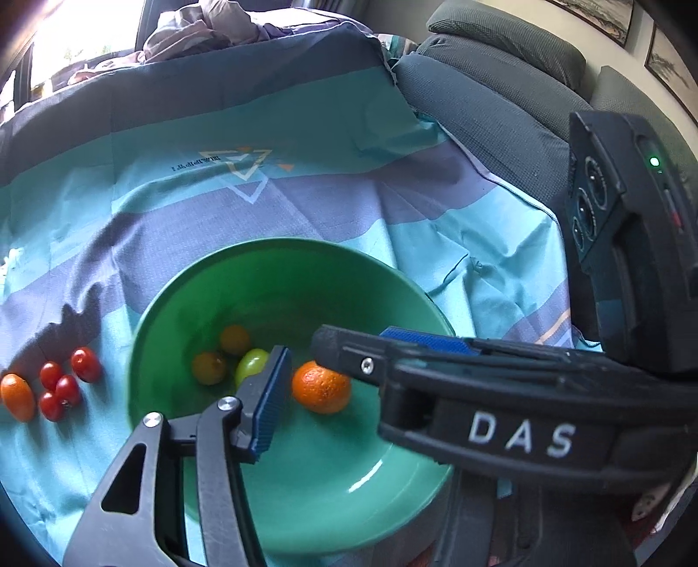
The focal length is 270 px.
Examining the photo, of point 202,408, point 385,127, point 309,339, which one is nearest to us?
point 202,408

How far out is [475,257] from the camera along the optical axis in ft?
1.28

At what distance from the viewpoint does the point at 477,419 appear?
0.125 ft

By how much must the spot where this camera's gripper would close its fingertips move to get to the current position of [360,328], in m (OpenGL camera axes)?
(0.009, -0.002, -0.097)

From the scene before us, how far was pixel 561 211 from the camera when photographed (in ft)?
1.21

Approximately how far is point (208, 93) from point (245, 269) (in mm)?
436

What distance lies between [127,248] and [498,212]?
0.59 meters

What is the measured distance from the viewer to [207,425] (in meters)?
0.06

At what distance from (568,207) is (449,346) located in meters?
0.46

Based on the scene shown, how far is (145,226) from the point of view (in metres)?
0.25

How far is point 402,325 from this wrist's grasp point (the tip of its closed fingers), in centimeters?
8.4

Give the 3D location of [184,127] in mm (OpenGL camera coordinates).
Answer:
(-309, 296, -364)

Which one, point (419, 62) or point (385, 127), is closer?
point (385, 127)

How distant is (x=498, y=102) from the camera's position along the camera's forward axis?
49.8cm

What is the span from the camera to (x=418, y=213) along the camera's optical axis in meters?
0.46

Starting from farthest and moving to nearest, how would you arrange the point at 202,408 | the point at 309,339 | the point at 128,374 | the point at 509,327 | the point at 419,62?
the point at 419,62, the point at 509,327, the point at 309,339, the point at 202,408, the point at 128,374

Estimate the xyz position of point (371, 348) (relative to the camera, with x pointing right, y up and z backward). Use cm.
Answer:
(0.7, -2.2, -9.1)

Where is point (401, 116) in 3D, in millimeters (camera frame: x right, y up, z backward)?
(114, 373, -497)

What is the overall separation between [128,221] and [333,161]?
37.8cm

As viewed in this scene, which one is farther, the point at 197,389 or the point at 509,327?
the point at 509,327

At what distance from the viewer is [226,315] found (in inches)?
7.84

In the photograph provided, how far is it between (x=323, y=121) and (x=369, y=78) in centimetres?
15.3

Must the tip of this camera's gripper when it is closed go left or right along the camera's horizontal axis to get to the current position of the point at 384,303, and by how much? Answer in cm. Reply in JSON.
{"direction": "right", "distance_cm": 2.7}

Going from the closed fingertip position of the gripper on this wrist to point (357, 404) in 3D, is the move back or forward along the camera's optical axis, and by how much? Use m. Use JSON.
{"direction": "forward", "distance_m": 0.067}

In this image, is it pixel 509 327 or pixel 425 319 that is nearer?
pixel 425 319

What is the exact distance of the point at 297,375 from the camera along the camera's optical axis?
173mm

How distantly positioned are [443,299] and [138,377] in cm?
31.4
